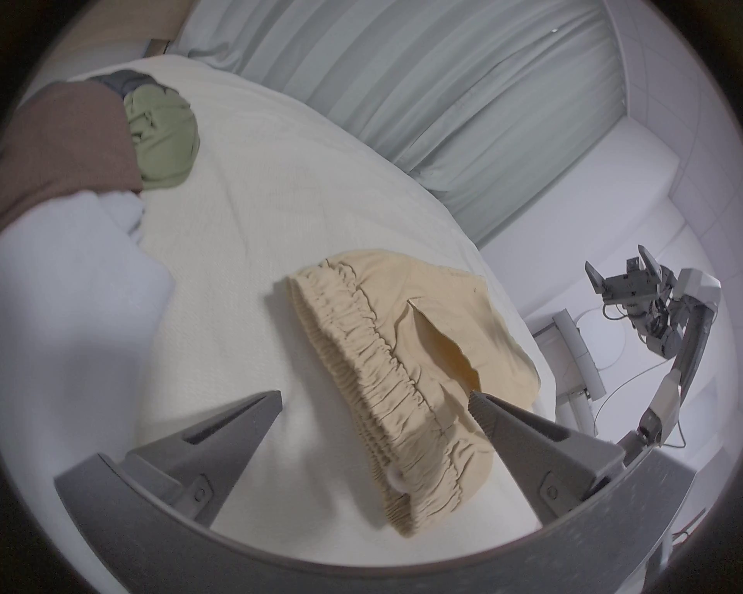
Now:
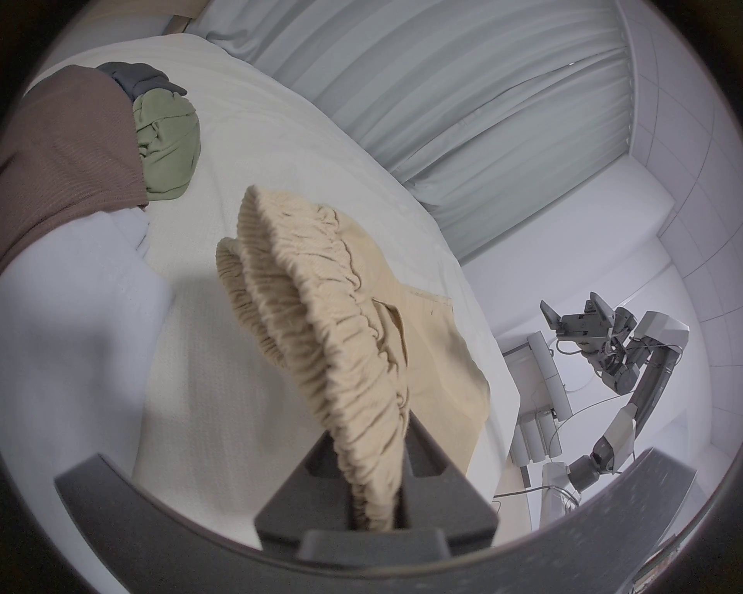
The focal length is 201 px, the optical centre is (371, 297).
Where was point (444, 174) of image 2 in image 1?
[449, 158]
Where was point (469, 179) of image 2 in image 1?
[475, 160]
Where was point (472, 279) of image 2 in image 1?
[490, 262]
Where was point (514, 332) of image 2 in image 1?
[539, 313]
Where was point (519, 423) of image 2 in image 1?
[557, 405]
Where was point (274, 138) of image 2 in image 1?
[275, 132]
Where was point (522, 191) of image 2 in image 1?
[529, 166]
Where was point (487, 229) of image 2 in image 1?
[498, 209]
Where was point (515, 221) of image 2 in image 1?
[526, 198]
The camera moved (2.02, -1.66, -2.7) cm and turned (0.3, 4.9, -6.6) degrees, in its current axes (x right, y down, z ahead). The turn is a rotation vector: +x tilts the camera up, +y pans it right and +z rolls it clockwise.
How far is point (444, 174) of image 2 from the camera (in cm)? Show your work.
In image 1: (449, 158)
Lens distortion: too large to triangulate
Depth ≈ 118.3 cm
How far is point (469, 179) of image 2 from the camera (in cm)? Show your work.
In image 1: (475, 160)
Lens distortion: too large to triangulate
Depth ≈ 123.1 cm
